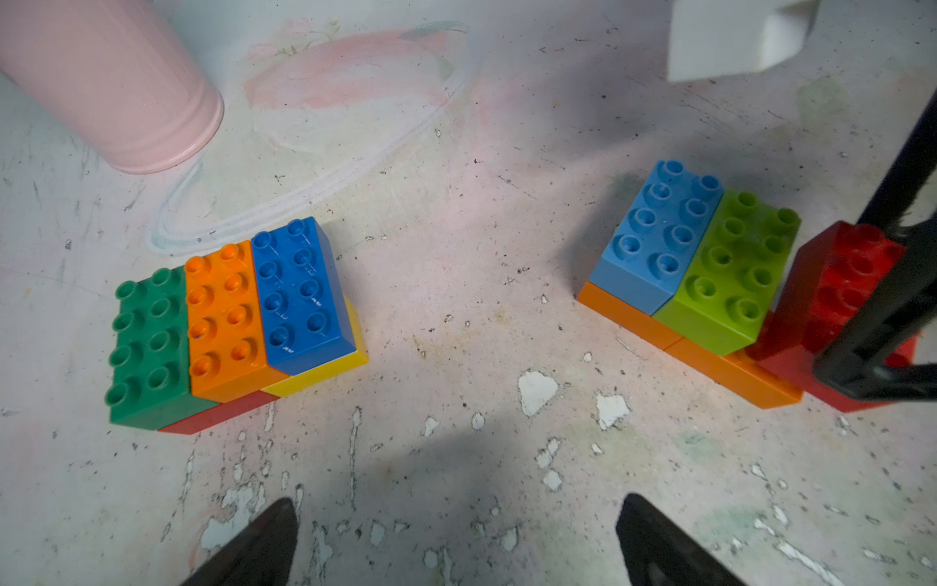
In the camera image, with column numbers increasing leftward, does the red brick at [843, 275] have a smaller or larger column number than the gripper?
smaller
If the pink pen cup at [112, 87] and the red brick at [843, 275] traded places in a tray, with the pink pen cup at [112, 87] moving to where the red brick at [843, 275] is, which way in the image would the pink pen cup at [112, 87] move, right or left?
right
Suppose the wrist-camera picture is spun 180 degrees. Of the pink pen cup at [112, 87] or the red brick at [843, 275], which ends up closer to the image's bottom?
the pink pen cup
